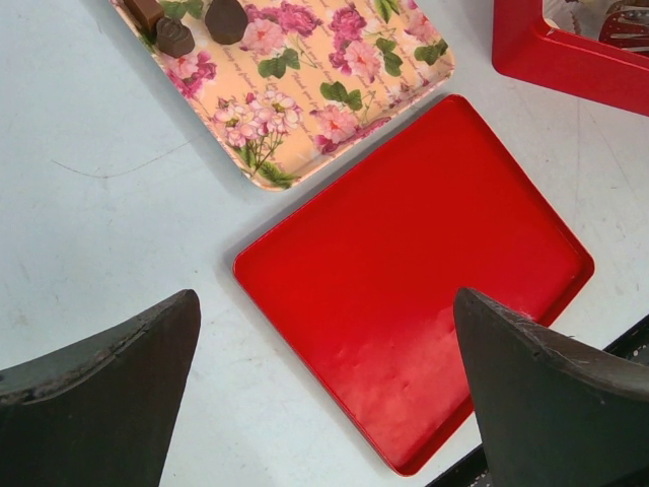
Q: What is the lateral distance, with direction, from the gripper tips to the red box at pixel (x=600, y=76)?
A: 24.6 cm right
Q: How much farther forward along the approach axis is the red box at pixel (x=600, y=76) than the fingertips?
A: approximately 28.3 cm
